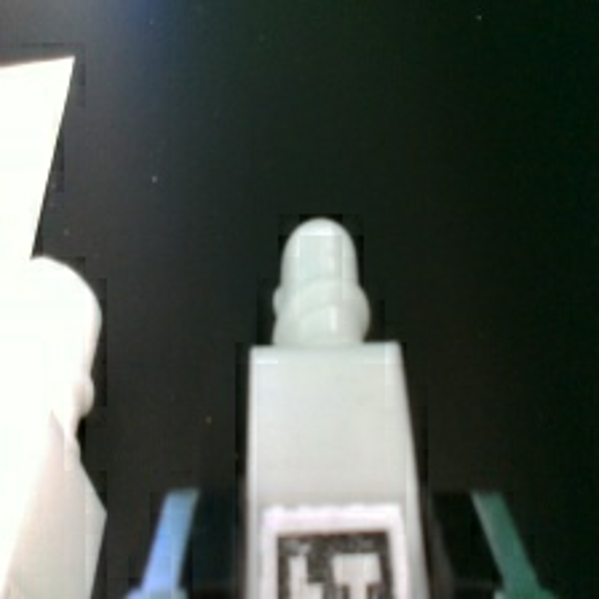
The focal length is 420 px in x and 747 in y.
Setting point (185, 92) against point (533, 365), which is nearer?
point (533, 365)

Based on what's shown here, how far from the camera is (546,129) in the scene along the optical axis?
0.515 feet

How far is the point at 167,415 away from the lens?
0.378 feet

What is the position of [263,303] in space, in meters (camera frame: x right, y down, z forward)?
(-0.012, 0.002, 0.129)

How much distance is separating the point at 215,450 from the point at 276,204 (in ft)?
0.177

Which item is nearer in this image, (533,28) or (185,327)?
(185,327)

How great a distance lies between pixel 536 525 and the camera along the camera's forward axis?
0.104 m

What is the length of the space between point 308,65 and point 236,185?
0.047 metres

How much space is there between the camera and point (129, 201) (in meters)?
0.145

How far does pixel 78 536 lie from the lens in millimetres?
90

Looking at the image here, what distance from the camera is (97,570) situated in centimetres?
10.1

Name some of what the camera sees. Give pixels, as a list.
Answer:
- white leg (327,402)

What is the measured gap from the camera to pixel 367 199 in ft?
0.475

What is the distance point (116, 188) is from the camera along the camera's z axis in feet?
0.483

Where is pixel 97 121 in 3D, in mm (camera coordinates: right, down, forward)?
(-78, -37, 159)

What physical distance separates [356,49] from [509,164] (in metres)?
0.065

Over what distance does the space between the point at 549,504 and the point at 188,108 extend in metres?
0.139

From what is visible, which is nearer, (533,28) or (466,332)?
(466,332)
